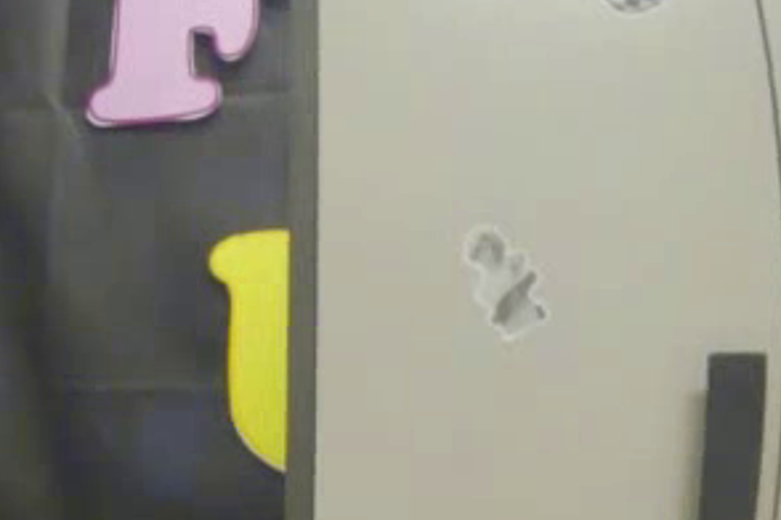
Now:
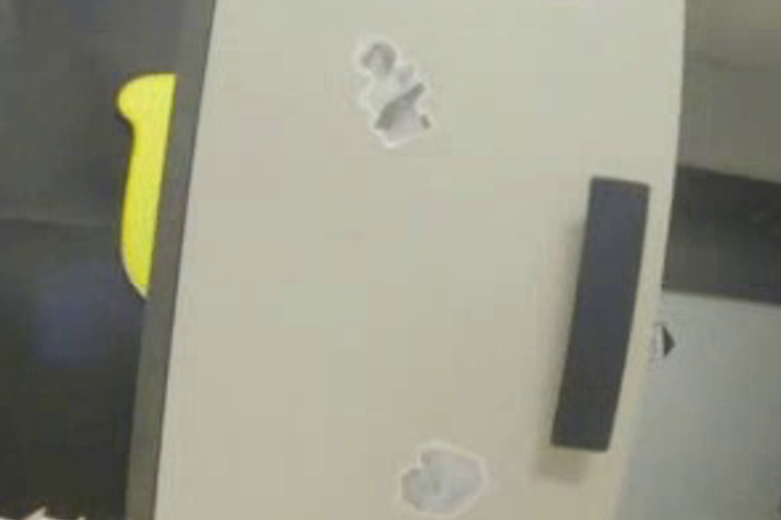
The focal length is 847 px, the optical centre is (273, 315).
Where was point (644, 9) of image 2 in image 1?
[739, 166]
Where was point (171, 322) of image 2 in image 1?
[311, 497]
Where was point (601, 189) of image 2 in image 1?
[719, 363]
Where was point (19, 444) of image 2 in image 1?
out of view
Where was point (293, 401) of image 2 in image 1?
out of view
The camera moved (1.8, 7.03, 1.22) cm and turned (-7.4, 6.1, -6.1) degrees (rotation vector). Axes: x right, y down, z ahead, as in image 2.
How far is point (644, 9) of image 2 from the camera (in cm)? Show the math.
Same point in image 1: (739, 166)
Lens distortion: too large to triangulate
Depth ≈ 42.8 cm
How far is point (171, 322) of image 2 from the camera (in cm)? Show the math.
Same point in image 1: (311, 497)
Lens distortion: too large to triangulate
Depth ≈ 49.8 cm
